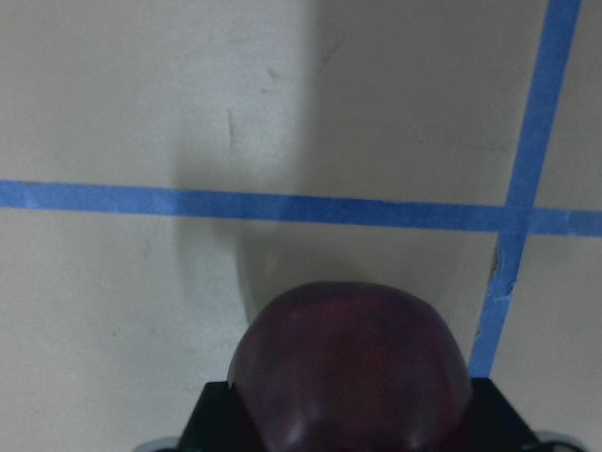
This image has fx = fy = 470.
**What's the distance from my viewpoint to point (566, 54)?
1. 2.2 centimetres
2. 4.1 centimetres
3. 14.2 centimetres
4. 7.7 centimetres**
3.

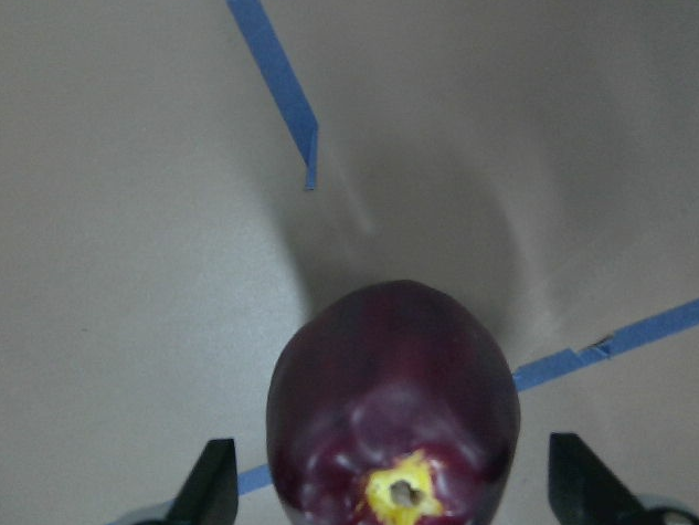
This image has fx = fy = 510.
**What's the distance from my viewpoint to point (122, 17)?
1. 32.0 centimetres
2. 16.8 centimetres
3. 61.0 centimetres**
2.

